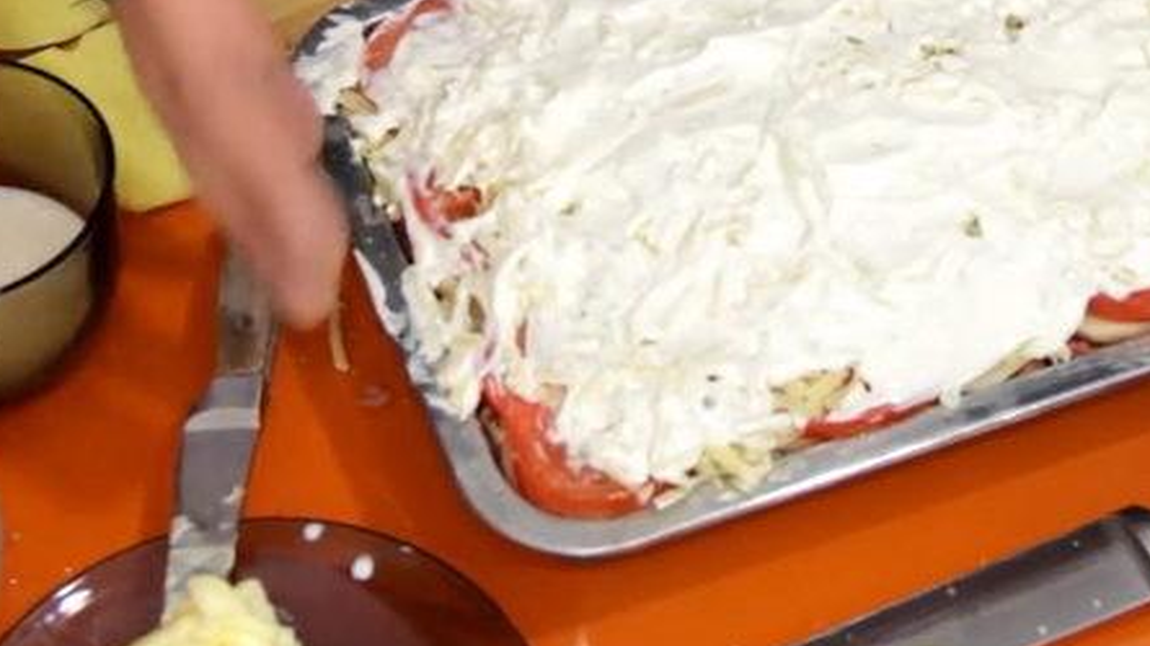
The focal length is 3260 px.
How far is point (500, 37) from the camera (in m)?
1.08
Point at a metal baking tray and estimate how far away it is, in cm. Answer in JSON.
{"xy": [1024, 391], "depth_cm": 99.9}
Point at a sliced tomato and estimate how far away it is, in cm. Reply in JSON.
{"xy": [551, 461], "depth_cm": 98.2}
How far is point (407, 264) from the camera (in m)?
1.03
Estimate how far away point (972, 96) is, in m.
1.06
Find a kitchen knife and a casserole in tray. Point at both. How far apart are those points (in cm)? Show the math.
Kitchen knife: at (220, 435), depth: about 101.6 cm
Casserole in tray: at (985, 350), depth: about 100.0 cm
Gap across the image: about 23.9 cm
Depth gap = 101.6 - 100.0 = 1.6 cm
Distance = sqrt(gap across the image^2 + depth gap^2) = sqrt(23.9^2 + 1.6^2) = 24.0 cm
